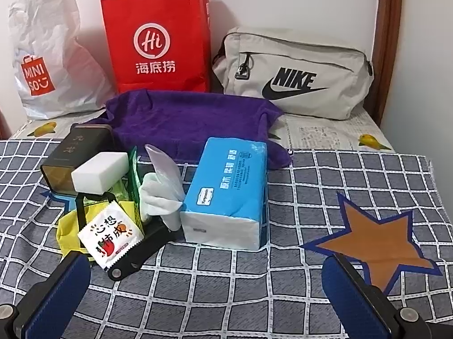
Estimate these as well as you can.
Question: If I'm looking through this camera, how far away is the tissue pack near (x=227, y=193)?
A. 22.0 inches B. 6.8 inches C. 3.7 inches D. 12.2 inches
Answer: D. 12.2 inches

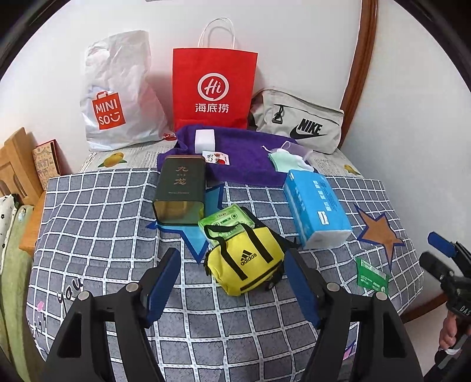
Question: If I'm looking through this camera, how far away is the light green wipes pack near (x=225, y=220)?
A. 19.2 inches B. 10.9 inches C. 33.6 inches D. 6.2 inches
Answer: B. 10.9 inches

